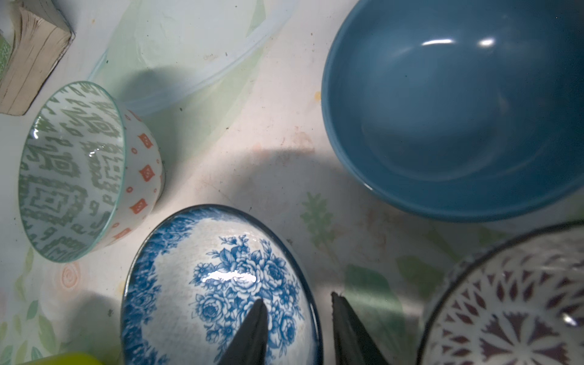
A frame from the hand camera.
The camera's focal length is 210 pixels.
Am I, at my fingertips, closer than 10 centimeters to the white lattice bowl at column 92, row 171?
No

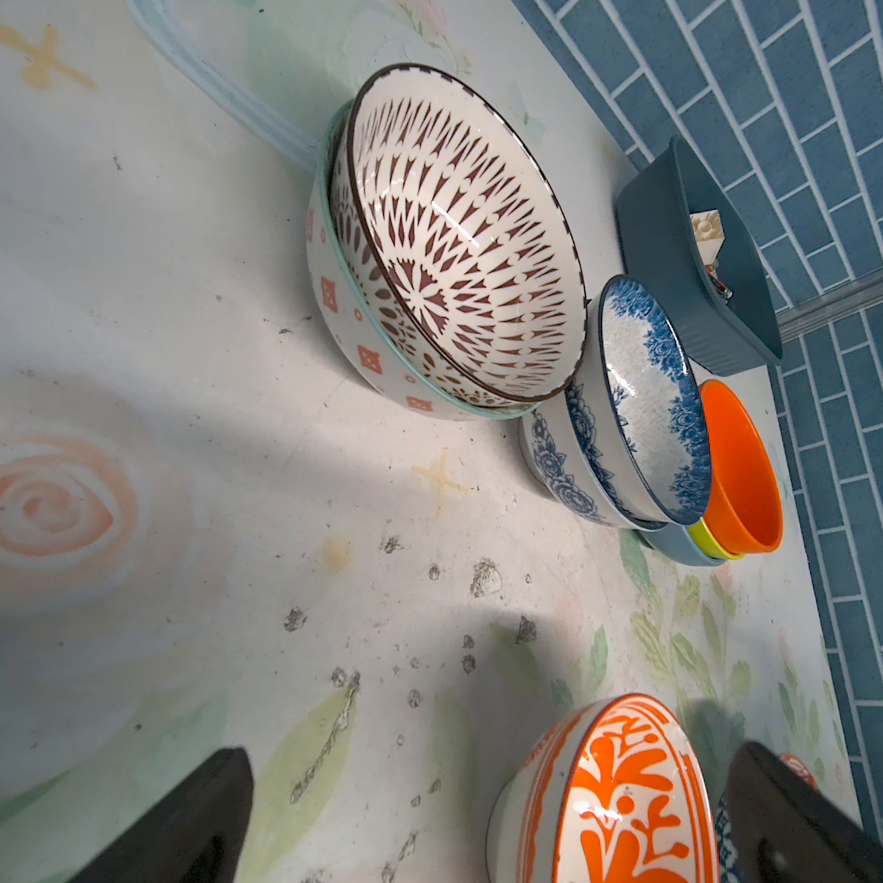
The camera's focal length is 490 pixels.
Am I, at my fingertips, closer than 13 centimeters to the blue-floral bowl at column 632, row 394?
No

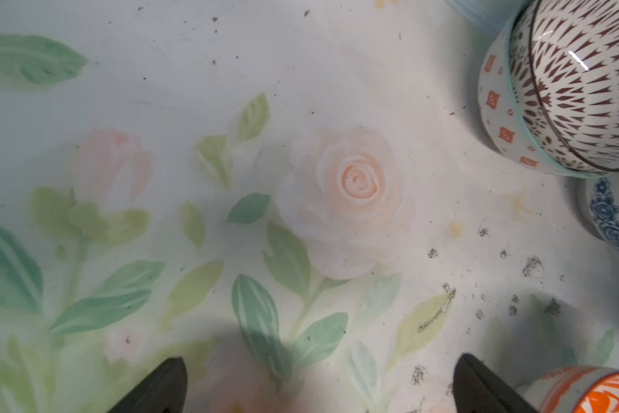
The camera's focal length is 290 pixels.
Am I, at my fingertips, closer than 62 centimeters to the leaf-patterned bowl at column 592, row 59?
Yes

